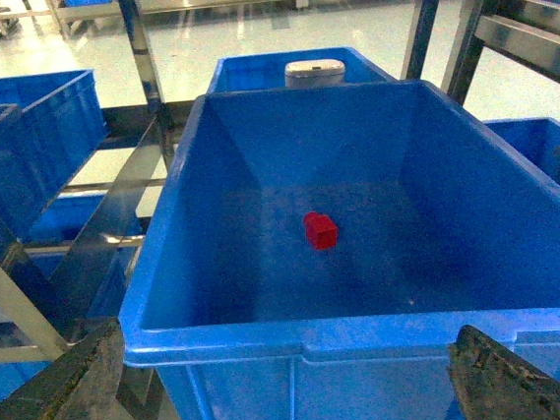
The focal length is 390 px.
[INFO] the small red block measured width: 4.8 cm.
